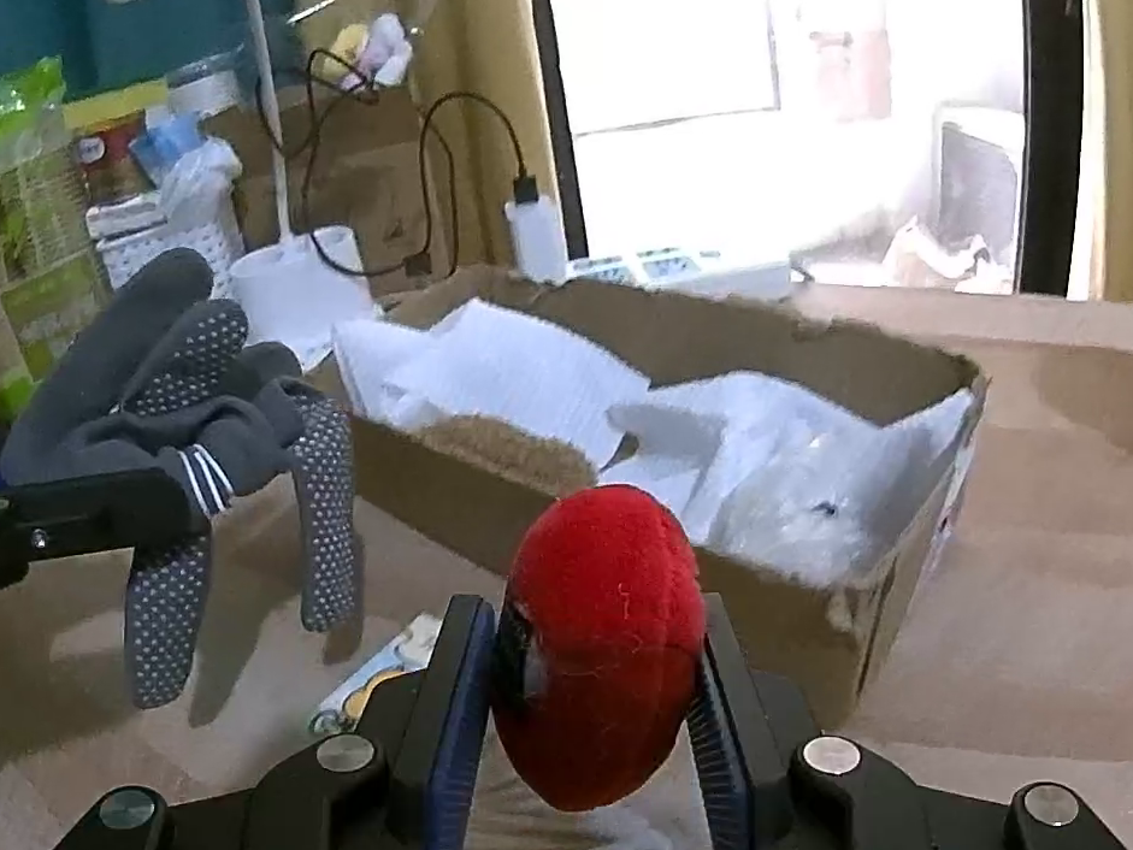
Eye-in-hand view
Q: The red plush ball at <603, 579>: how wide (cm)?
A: I'd say 2.4 cm.
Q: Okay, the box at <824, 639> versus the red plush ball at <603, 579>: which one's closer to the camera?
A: Looks like the red plush ball.
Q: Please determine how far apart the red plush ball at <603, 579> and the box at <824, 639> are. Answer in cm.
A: About 10.0 cm.
